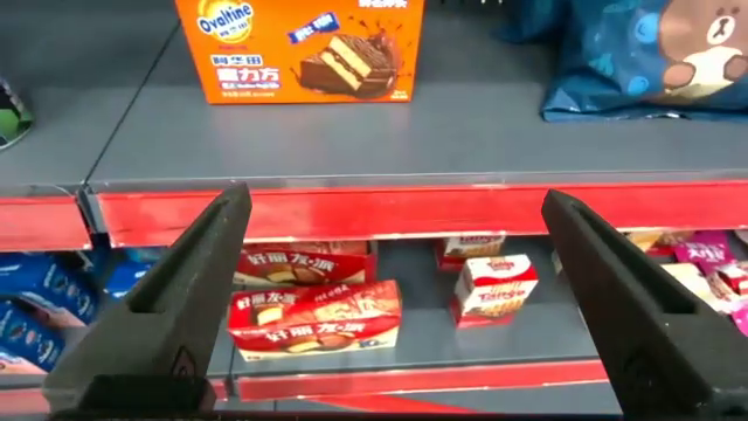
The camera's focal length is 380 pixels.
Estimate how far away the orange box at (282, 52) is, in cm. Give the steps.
True size: about 16.9 cm
Endpoints: (191, 52), (417, 52)
Apparent size = 417 - 191 = 226 px
Depth = focal length * true size / apparent size = 380 * 16.9 / 226 = 28.4 cm
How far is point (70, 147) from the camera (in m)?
0.283
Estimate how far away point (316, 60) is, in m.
0.292
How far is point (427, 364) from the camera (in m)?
0.552
